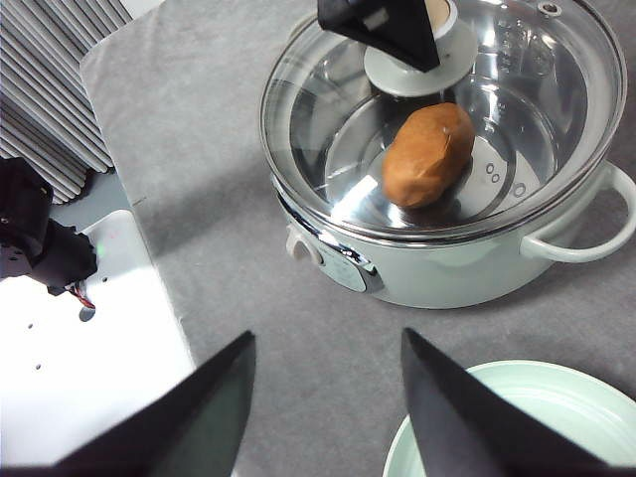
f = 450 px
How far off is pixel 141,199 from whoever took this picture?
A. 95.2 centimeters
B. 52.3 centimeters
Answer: B
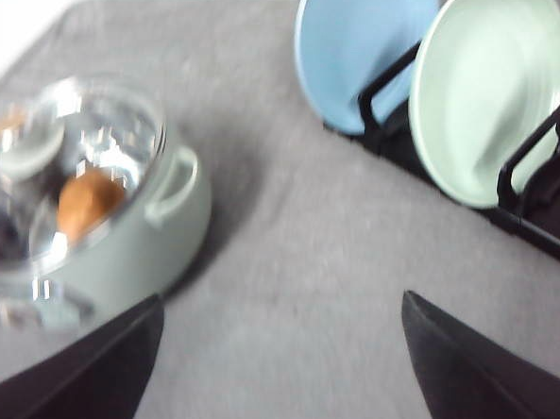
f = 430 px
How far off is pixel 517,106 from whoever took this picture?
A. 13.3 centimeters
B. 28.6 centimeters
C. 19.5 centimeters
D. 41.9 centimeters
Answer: D
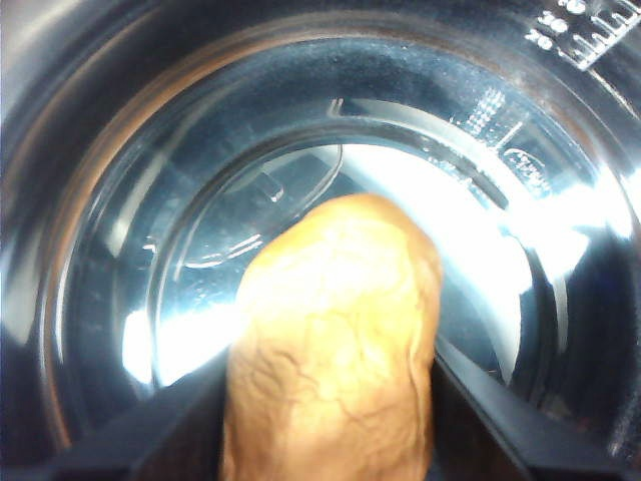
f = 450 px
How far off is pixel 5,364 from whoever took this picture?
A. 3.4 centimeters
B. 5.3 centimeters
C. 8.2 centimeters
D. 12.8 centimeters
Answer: D
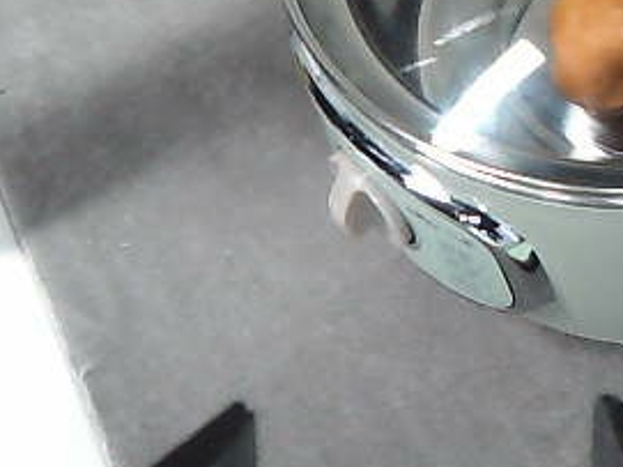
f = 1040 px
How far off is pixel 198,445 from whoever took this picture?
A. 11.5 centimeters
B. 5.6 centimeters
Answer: A
